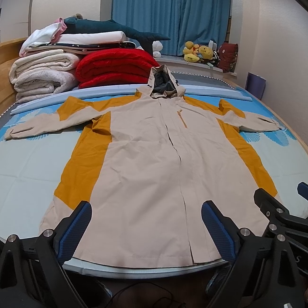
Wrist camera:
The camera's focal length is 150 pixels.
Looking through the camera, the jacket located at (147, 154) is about 38.9 cm away.
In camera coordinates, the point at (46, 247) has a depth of 4.9 cm.
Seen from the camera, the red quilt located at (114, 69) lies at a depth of 79.5 cm.
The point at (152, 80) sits 76.7 cm from the camera.
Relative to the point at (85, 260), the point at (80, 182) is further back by 11.9 cm.
